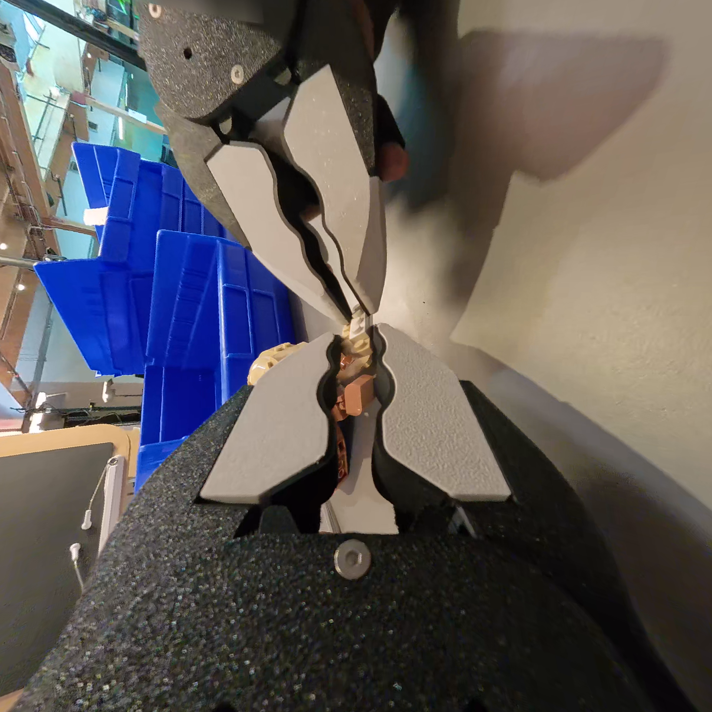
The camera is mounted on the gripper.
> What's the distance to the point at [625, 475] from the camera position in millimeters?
97 millimeters.
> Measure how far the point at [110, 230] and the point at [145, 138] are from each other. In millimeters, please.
6371 millimeters.
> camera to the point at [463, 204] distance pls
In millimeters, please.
156 millimeters.
